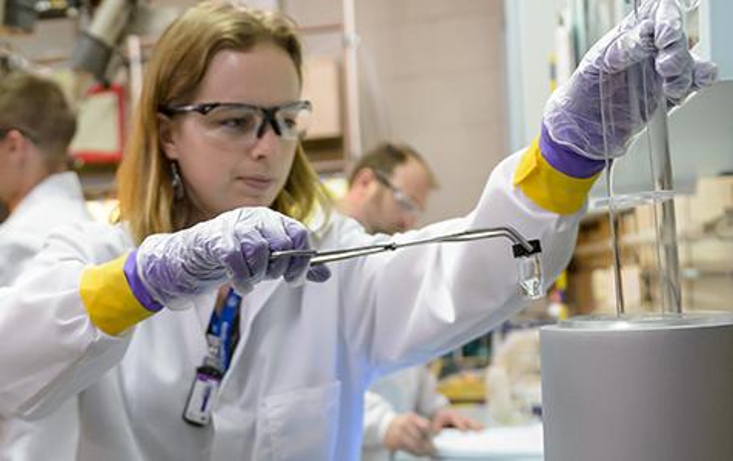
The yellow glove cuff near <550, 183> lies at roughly 115.0 centimeters from the camera.
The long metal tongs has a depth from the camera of 104.7 centimeters.
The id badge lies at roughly 129.7 centimeters from the camera.
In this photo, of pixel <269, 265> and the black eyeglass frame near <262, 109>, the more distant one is the black eyeglass frame near <262, 109>.
